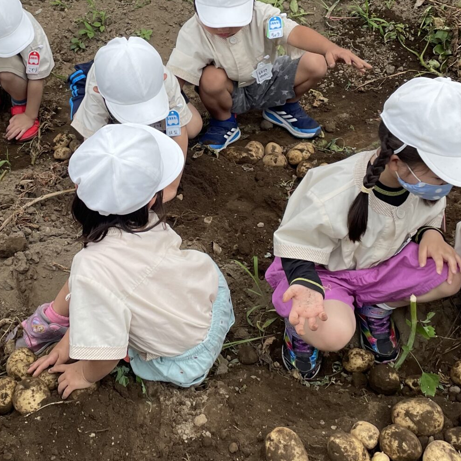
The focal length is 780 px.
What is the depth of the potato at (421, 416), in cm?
252.7
